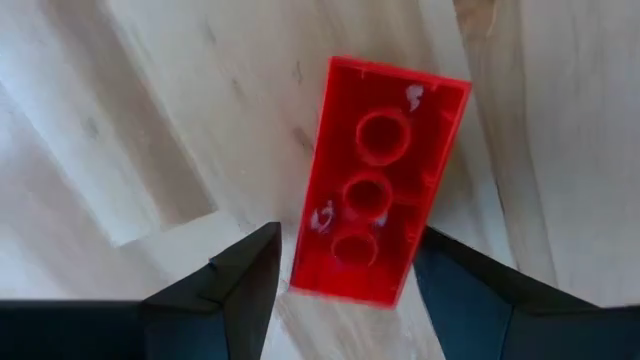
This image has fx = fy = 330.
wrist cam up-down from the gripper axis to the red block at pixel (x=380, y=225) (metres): up 0.015
